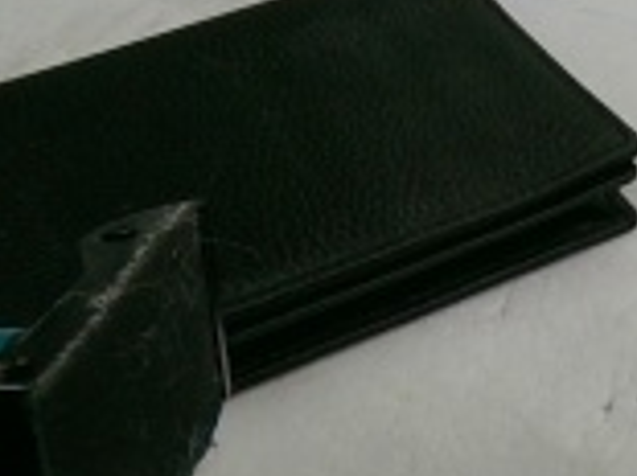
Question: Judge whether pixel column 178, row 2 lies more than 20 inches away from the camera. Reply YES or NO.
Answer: NO.

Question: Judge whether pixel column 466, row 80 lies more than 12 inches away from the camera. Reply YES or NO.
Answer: NO.

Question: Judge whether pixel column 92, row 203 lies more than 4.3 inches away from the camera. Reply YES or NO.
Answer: YES.

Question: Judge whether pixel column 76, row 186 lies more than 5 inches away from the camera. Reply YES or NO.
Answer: YES.

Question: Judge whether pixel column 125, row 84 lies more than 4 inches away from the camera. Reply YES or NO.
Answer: YES.

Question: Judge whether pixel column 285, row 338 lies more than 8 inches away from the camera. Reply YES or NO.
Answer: NO.

